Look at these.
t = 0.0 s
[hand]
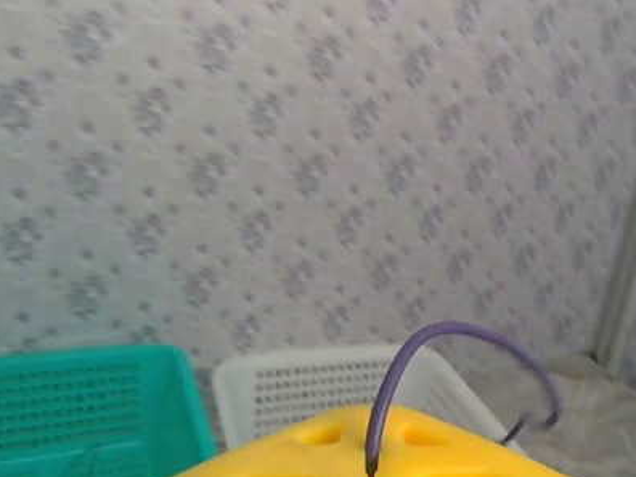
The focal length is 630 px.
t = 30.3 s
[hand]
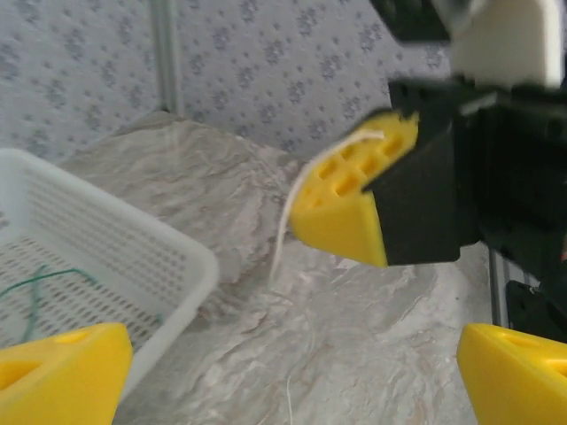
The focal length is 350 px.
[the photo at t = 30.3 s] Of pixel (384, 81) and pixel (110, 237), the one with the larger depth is pixel (384, 81).
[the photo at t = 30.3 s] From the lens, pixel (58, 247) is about 43.6 centimetres away.
